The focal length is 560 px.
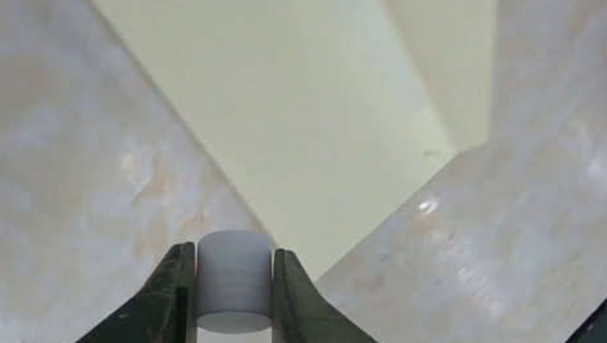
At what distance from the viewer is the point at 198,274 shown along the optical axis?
0.14 m

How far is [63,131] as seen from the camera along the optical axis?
0.731 feet

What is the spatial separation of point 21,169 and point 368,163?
16.7cm

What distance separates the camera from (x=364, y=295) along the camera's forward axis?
0.32 m

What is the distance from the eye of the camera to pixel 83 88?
0.729 feet

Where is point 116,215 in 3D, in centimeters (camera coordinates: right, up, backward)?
(-8.4, -1.9, -24.2)

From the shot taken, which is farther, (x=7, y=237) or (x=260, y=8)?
(x=260, y=8)

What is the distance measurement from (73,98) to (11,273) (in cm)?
8.1

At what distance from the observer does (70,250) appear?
0.775ft

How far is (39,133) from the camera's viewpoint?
218 mm

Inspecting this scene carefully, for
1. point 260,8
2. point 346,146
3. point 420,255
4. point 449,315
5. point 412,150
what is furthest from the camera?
point 449,315

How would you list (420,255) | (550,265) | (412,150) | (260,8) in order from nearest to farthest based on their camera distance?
(260,8) → (412,150) → (420,255) → (550,265)

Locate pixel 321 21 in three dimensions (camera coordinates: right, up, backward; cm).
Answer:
(0.7, 6.8, -26.2)

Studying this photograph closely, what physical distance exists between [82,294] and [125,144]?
0.236 ft

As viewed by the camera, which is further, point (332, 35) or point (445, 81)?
point (445, 81)

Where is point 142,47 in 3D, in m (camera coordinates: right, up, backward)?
(-0.067, 0.051, -0.228)

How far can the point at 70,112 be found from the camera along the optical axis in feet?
0.73

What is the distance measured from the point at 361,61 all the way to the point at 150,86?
103 millimetres

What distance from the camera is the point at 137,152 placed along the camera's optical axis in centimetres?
23.9

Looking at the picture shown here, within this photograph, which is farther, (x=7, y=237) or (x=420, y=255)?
(x=420, y=255)

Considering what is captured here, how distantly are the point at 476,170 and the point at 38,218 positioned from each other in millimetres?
237

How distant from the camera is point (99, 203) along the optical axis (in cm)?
23.7

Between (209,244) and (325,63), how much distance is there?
0.495 ft
